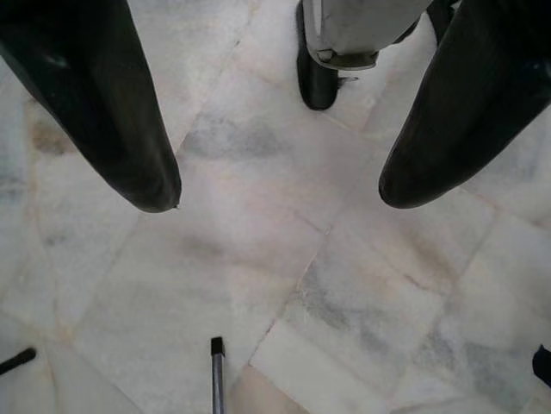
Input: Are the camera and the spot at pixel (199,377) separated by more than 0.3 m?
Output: yes
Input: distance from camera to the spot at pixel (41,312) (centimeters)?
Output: The depth is 62.6 cm.
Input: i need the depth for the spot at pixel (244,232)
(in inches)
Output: Close to 24.7 in.
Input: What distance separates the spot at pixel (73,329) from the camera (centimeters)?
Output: Approximately 63.0 cm.
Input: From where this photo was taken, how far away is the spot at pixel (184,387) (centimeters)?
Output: Roughly 64.6 cm.
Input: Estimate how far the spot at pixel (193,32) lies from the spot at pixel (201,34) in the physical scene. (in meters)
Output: About 0.015 m, straight-line.
